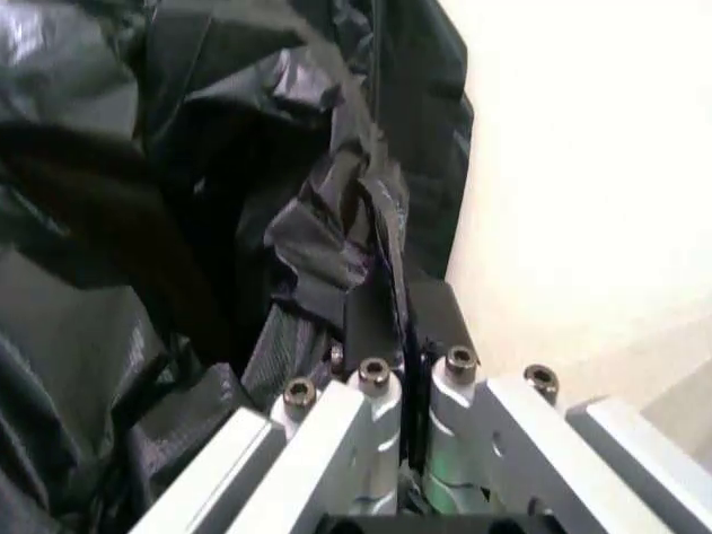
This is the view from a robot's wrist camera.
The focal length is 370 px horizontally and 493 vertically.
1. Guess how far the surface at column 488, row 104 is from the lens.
400 mm or so.
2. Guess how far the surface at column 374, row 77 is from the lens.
366 mm or so.
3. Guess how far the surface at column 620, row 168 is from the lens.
390 mm or so.
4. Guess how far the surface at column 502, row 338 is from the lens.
499 mm or so.
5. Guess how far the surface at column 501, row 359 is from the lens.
512 mm or so.
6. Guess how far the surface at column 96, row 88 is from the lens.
190 mm or so.
